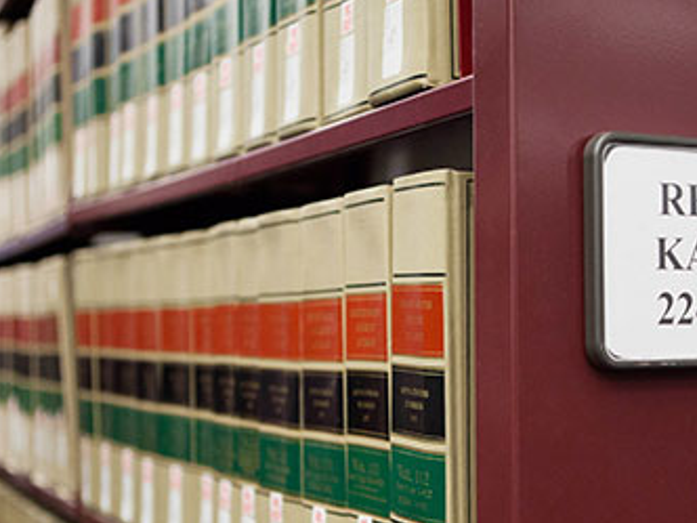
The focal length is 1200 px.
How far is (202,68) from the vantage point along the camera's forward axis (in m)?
1.30

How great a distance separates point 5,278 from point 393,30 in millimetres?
1506

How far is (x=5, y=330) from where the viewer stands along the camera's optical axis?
2257 mm

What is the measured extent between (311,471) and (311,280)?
0.55 feet

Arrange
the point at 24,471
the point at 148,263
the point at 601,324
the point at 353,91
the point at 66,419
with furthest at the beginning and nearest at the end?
the point at 24,471 → the point at 66,419 → the point at 148,263 → the point at 353,91 → the point at 601,324

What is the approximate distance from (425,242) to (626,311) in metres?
0.17

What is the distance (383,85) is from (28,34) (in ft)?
4.22

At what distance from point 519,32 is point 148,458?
0.92 meters

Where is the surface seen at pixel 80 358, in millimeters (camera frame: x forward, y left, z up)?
(1744, 381, -138)

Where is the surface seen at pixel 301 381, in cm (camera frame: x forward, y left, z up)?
(107, 4, -11)

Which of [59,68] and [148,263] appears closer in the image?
[148,263]

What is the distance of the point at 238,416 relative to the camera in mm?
1220

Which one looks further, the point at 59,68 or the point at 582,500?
the point at 59,68

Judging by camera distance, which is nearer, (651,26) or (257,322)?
(651,26)

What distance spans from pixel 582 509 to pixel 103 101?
3.57ft

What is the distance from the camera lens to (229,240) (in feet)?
4.06

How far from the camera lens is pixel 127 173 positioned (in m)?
1.53

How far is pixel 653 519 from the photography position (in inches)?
29.0

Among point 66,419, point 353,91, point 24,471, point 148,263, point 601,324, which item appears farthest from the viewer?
point 24,471

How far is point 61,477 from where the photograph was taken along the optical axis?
1842 mm

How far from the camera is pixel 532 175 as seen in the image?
2.35 feet

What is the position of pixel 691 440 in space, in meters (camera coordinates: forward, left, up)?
(0.75, -0.22, -0.11)

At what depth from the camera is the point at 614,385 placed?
728mm
